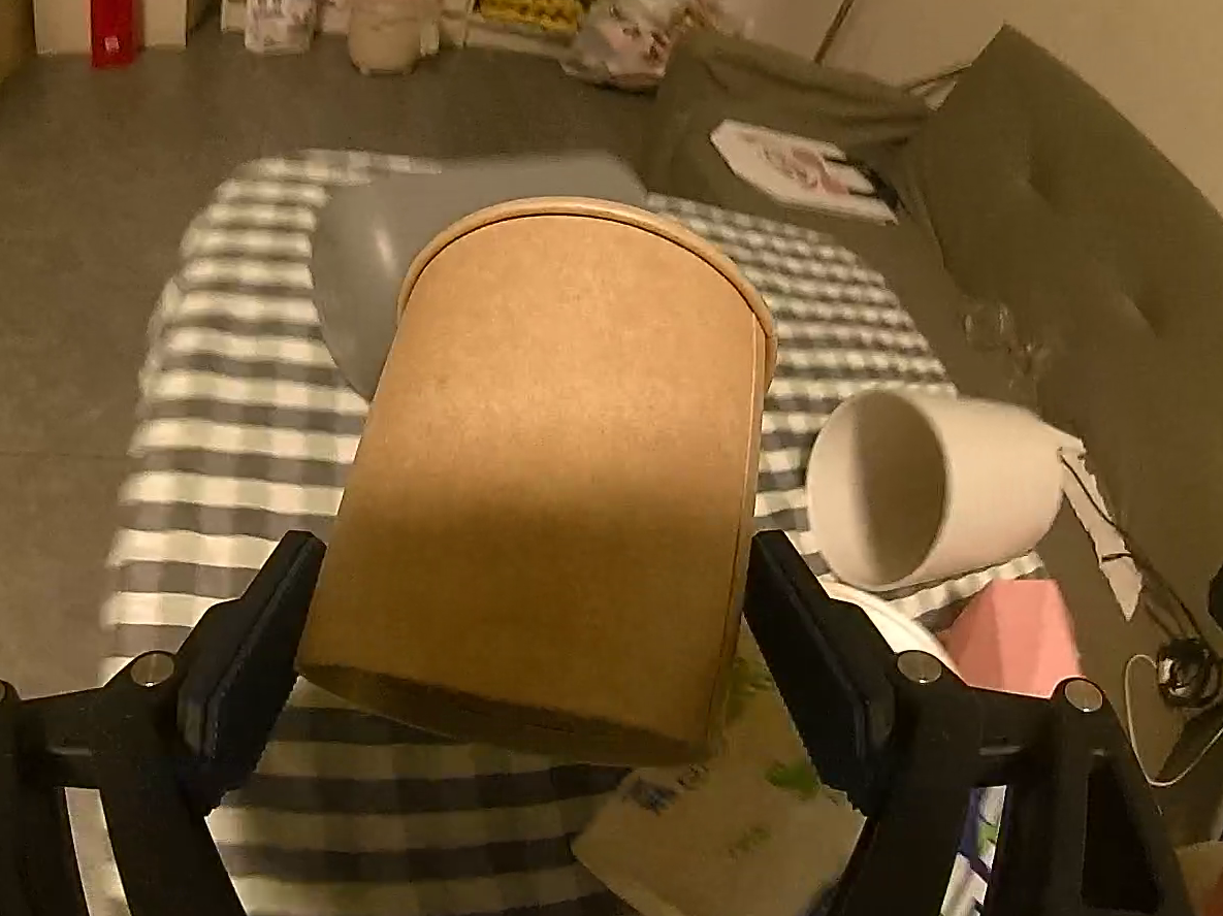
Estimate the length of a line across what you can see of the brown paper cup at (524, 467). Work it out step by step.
True size ≈ 6.0 cm
Edge pixels: (364, 435), (751, 514)
Size in pixels = √((751 - 364)² + (514 - 435)²) = 395 px
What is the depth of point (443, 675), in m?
0.07
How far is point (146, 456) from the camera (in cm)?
16.1
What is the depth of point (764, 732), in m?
0.11
